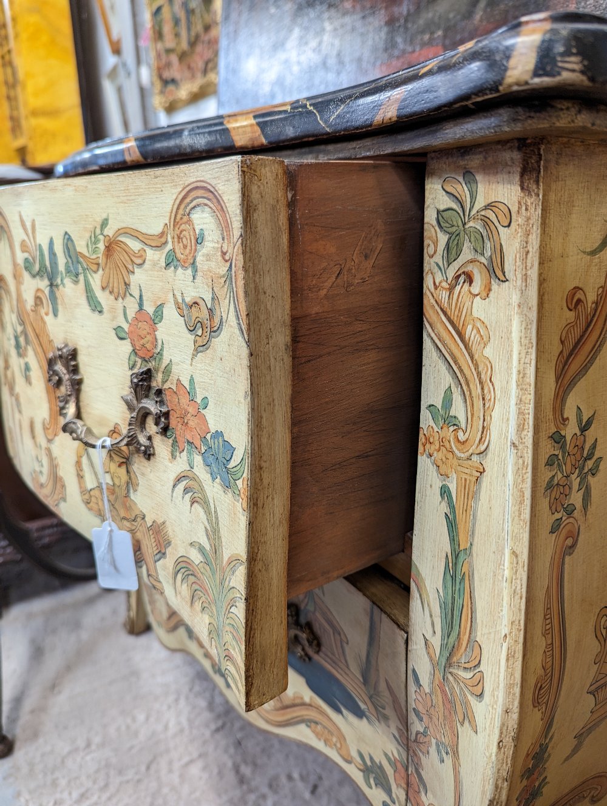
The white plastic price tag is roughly 18 millimetres across.
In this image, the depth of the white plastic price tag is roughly 409 millimetres.
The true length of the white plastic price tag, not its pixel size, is 70 millimetres.
